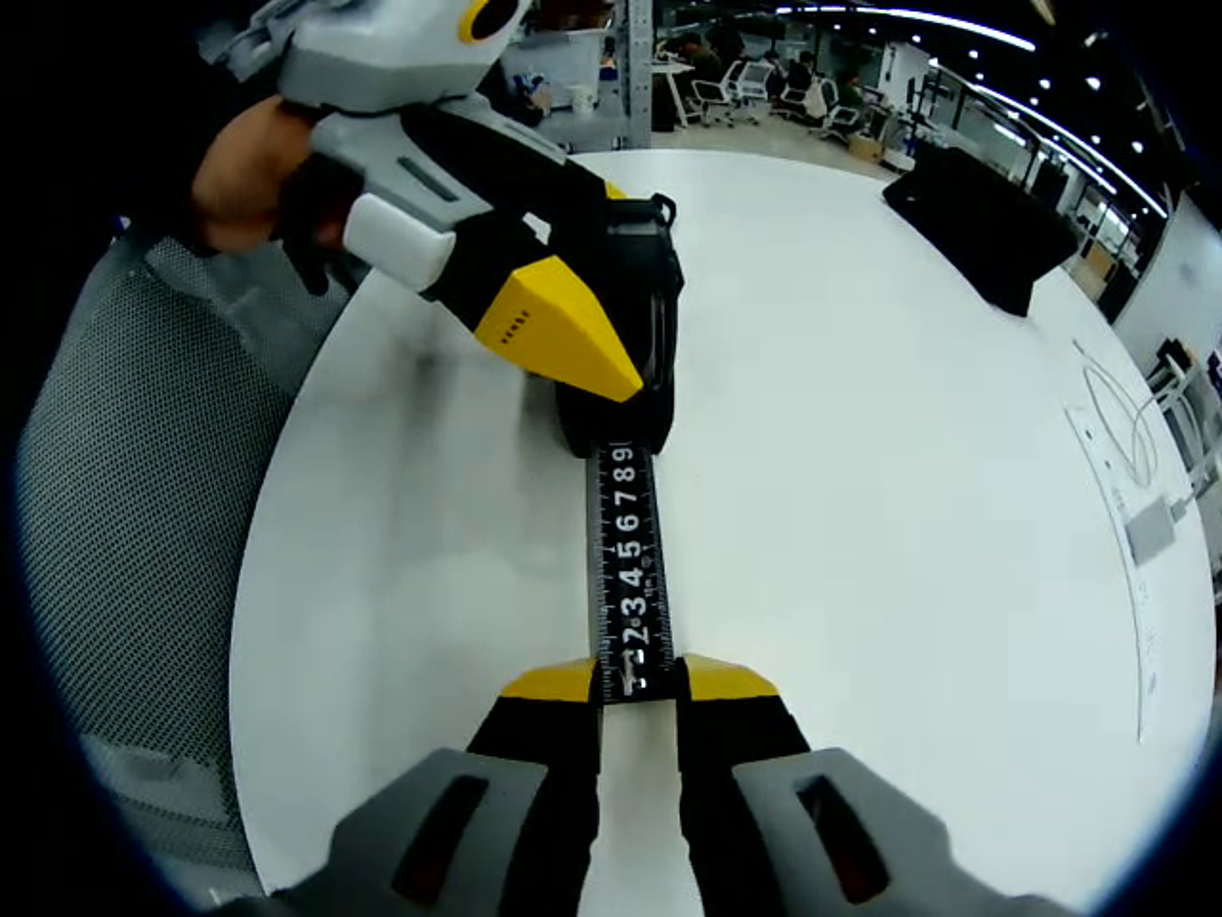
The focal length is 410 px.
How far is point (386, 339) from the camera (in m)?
0.22
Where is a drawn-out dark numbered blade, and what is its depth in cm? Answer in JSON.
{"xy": [634, 644], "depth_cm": 11.2}
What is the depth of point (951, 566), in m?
0.13
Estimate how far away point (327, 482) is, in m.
0.16
